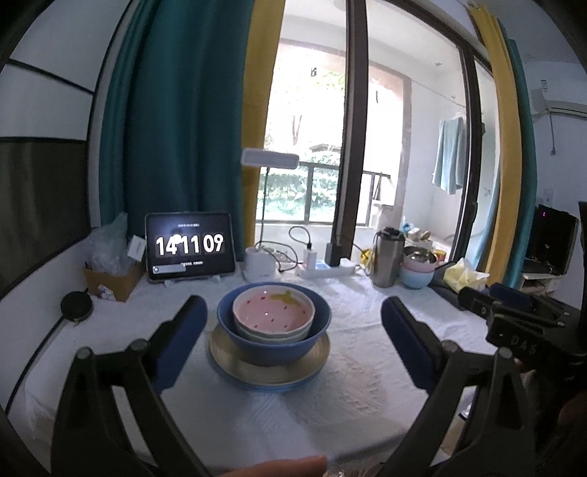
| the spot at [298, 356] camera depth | 11 inches |
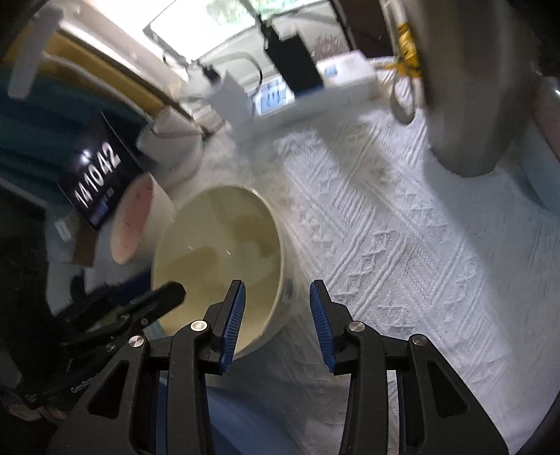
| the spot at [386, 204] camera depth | 6 inches |
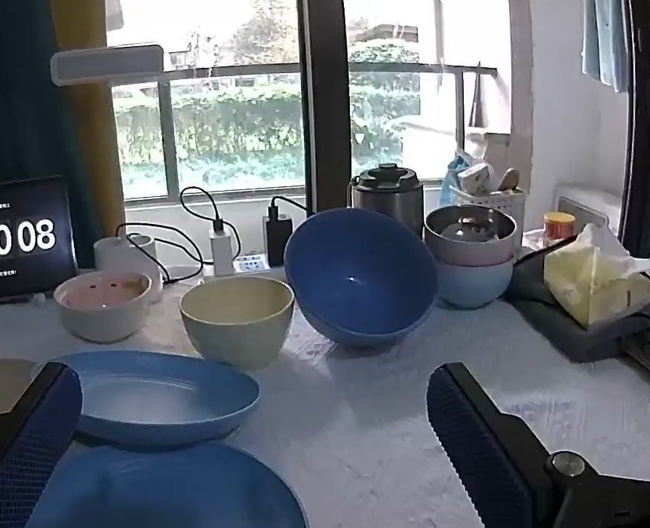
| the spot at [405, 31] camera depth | 85 inches |
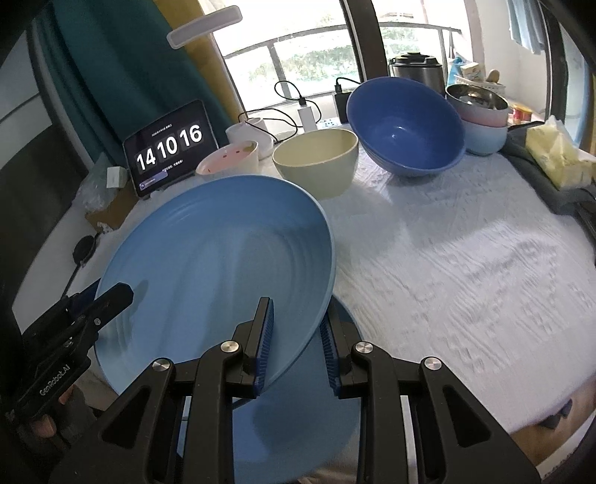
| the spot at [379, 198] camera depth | 11 inches |
